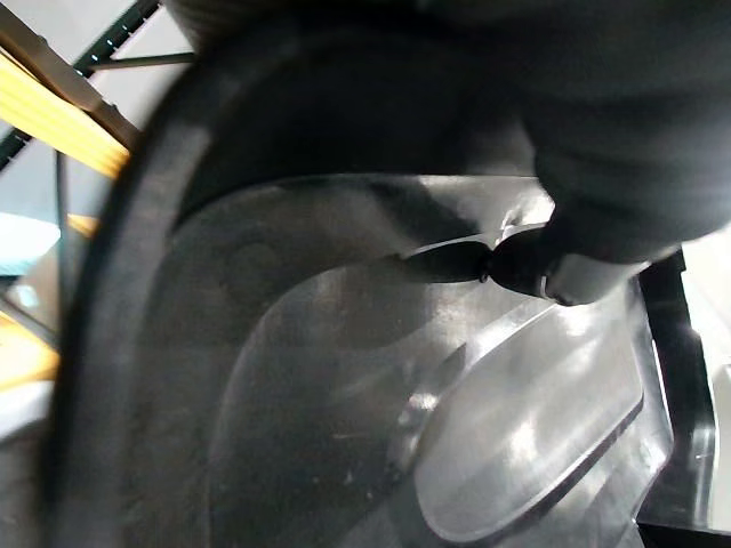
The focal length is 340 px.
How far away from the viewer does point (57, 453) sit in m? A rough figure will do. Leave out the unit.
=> 0.08
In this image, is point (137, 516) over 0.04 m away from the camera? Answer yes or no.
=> Yes
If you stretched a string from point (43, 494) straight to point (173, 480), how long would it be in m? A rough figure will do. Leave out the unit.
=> 0.03
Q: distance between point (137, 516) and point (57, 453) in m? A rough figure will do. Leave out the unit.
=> 0.03
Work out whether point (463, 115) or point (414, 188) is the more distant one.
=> point (414, 188)
